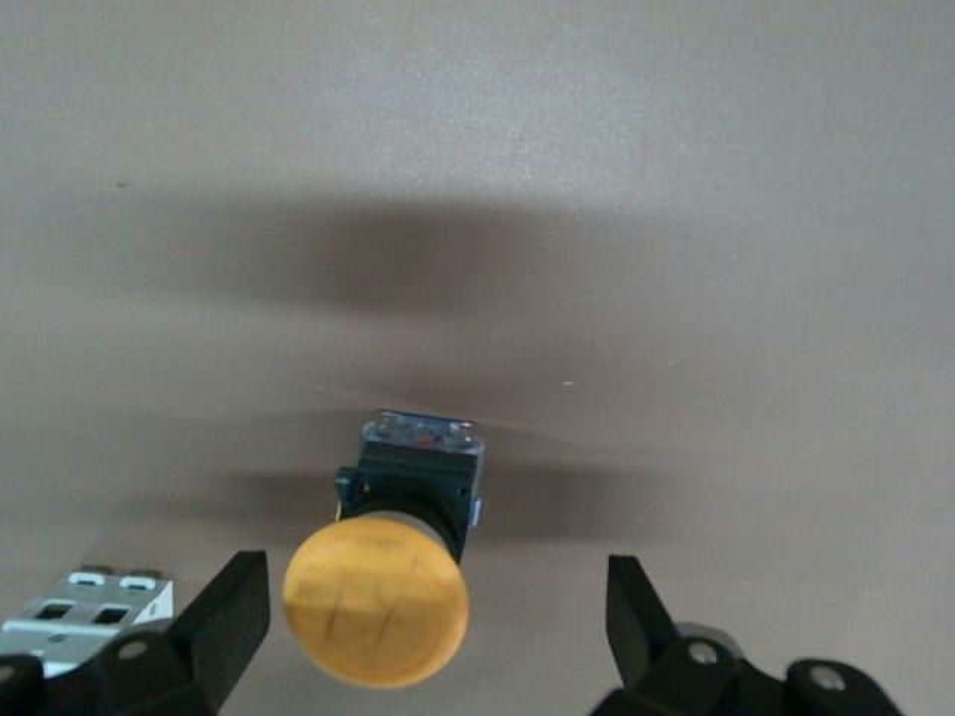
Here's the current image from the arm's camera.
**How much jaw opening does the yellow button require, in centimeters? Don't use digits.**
four centimetres

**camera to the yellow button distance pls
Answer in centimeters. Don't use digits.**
eleven centimetres

